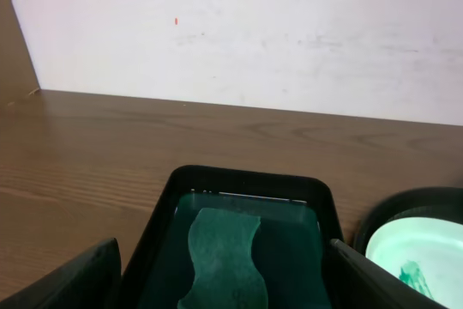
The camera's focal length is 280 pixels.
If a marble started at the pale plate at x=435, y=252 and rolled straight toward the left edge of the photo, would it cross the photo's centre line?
Yes
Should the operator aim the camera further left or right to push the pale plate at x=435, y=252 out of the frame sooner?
Left
